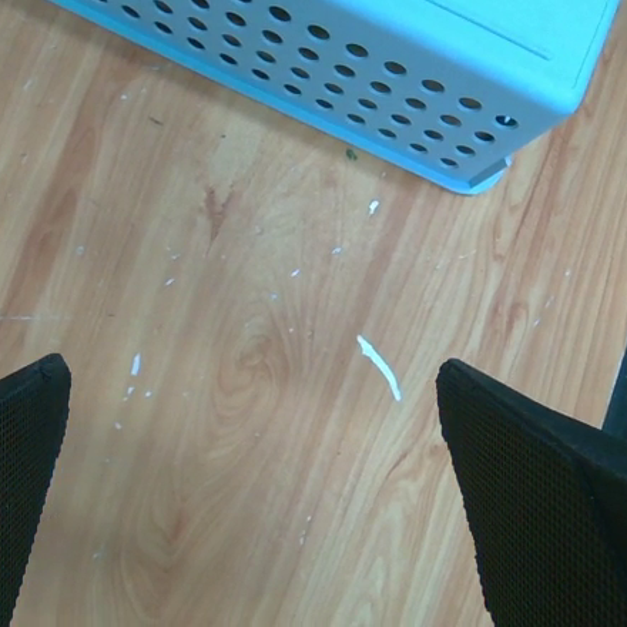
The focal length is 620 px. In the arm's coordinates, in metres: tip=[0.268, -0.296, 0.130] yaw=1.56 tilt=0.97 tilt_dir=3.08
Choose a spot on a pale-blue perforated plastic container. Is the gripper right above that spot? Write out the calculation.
Pale-blue perforated plastic container: at (418, 46)
Spot straight below the gripper: (231, 360)
Error right in the image ~ 0.054 m
Error up in the image ~ 0.104 m
Image right, in the arm's axes = (cos(yaw), sin(yaw)) = (cos(1.56), sin(1.56)) = (0.011, 1.000)
Image up, in the arm's axes = (-sin(yaw), cos(yaw)) = (-1.000, 0.011)
Move = error right * image right + error up * image up = 0.054 * (0.011, 1.000) + 0.104 * (-1.000, 0.011) = (-0.103, 0.055) m
New position = tip + move = (0.268, -0.296) + (-0.103, 0.055) = (0.165, -0.241) m
Length of the move = sqrt((-0.103)**2 + 0.055**2) = 0.117 m
Lined up (within 0.02 m)? 0.117 >= 0.02, so no
